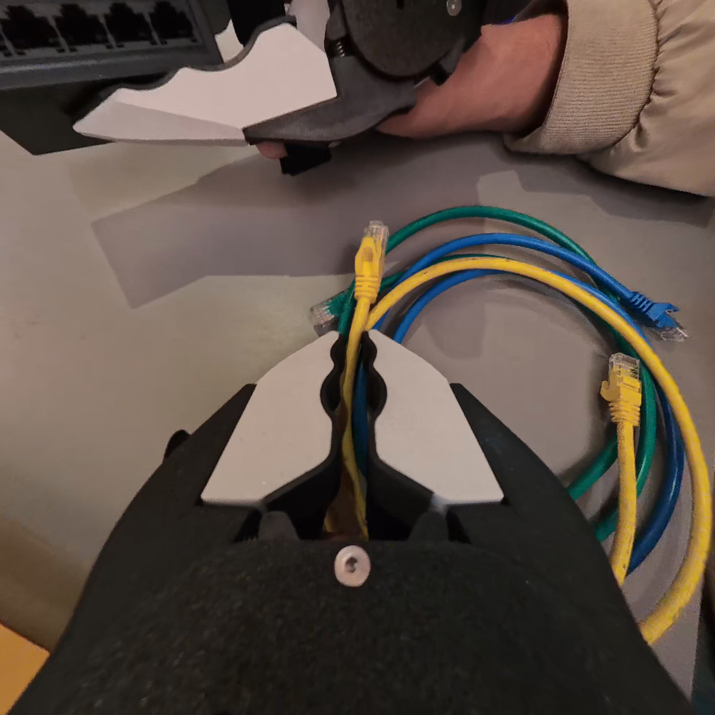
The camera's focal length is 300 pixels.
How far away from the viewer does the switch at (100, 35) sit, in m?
0.104

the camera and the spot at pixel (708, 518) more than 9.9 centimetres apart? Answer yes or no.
Yes.

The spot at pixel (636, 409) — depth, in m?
0.149

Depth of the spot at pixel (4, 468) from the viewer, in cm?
13.1

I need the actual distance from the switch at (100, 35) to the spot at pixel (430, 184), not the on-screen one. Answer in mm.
171

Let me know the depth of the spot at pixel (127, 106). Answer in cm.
11.0

